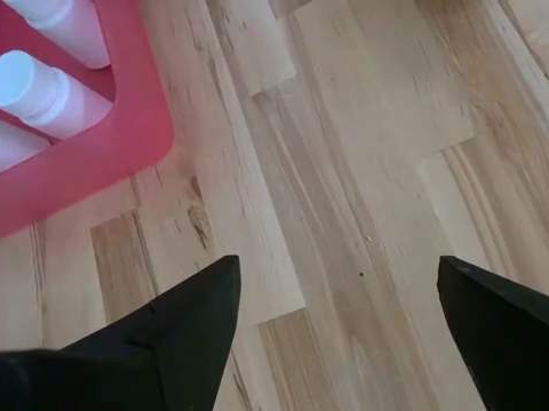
- distance camera to point column 162, row 304: 3 inches
- distance camera to point column 469, row 260: 7 inches
- more distant of point column 466, row 57 / point column 112, row 218: point column 112, row 218
- point column 468, row 351 vs point column 534, row 80 nearer camera: point column 468, row 351
- depth at point column 411, row 353: 7 inches
